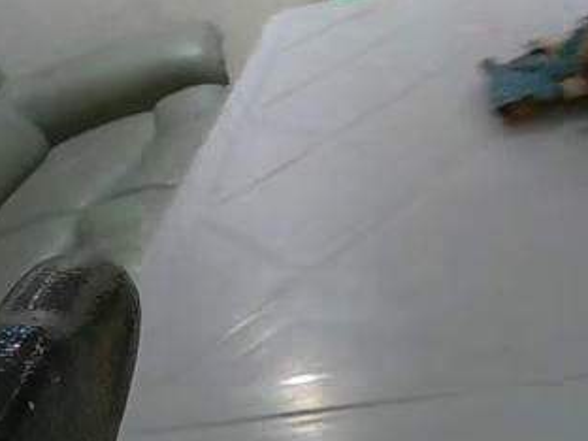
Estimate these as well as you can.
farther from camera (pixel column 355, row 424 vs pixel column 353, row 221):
Pixel column 353, row 221.
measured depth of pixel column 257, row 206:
451 mm.
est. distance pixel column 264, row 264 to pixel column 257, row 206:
77 mm.
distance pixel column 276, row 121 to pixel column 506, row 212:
263 mm.
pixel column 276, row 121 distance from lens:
589 mm.
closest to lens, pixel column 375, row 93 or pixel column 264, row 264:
Pixel column 264, row 264.
